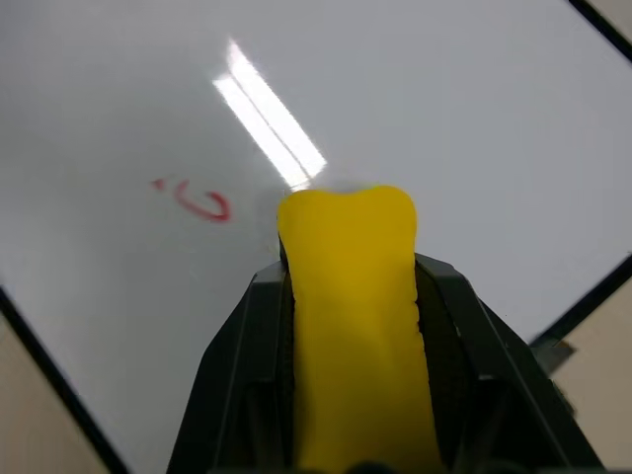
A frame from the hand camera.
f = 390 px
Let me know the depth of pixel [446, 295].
Estimated at 0.074 m.
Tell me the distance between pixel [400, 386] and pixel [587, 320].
It's about 0.070 m.
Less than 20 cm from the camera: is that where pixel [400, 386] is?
Yes.
